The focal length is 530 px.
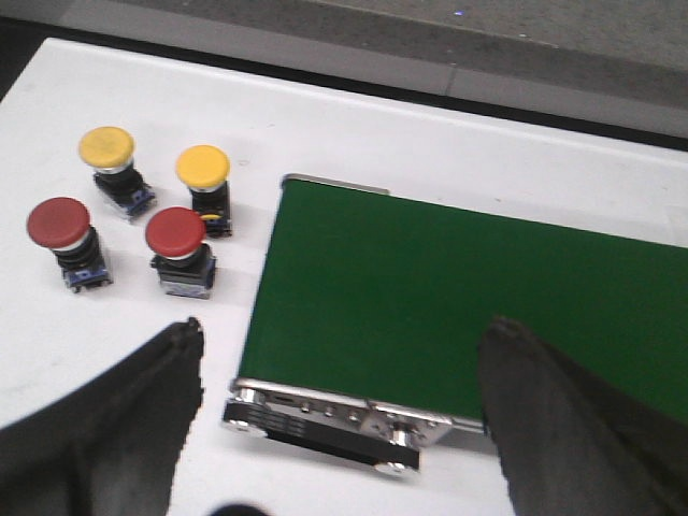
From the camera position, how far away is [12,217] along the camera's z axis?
0.429 metres

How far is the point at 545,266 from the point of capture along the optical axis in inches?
14.55

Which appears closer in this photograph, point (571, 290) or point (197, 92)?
point (571, 290)

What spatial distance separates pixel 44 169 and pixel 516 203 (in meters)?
0.417

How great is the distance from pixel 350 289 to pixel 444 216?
0.093 meters

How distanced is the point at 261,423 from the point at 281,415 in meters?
0.012

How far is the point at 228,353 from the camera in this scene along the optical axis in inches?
15.15

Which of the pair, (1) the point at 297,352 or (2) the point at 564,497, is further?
(1) the point at 297,352

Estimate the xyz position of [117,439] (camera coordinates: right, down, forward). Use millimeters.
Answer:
(-34, 30, 79)

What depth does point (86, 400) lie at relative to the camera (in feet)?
0.260

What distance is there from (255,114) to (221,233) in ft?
0.465

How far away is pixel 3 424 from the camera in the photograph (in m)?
0.346

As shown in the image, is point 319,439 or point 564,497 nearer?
point 564,497

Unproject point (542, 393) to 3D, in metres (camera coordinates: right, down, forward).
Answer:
(0.034, 0.028, 0.091)

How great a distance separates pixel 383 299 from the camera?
13.56 inches

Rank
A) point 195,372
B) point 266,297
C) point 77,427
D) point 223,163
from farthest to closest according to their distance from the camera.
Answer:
1. point 223,163
2. point 266,297
3. point 195,372
4. point 77,427

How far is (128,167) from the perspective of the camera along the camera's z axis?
1.304 ft

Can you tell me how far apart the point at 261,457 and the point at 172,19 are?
1.334 ft

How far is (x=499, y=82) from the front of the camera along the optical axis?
0.516 metres

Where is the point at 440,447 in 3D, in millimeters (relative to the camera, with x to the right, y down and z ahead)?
(66, 148, 367)

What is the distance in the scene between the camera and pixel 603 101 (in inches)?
20.43

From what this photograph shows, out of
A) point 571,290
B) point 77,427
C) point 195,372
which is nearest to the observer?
point 77,427

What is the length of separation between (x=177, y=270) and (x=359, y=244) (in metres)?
0.130
